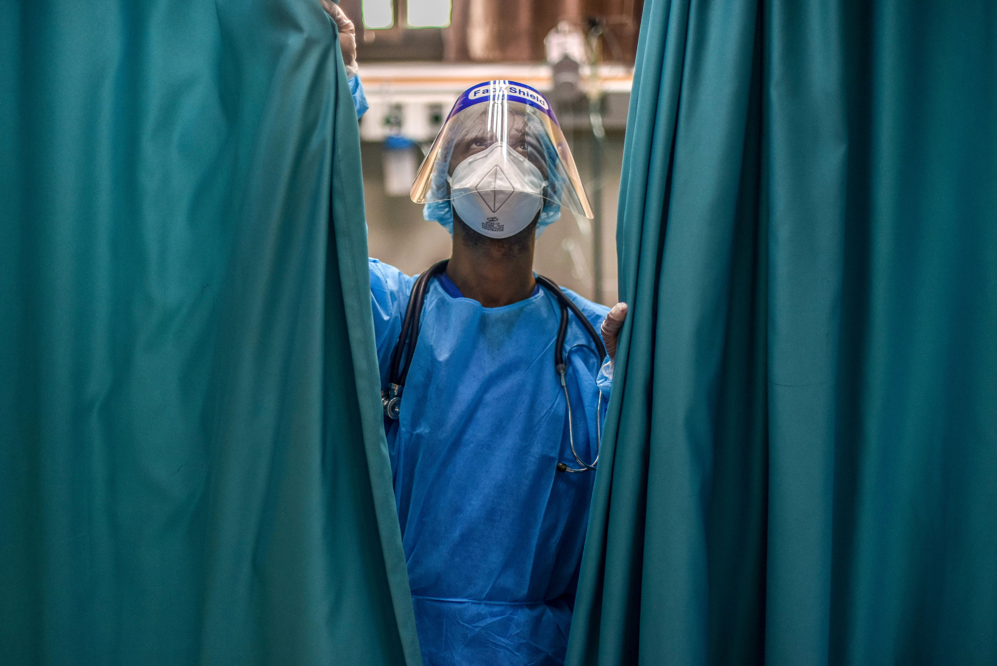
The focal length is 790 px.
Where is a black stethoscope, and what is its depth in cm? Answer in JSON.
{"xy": [560, 365], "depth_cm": 127.1}
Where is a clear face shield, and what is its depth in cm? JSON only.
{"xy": [500, 163], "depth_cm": 124.7}
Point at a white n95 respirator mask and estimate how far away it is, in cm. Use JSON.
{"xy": [497, 191], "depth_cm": 123.4}
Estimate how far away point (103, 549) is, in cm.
96.6
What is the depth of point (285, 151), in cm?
90.6
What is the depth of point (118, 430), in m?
0.97
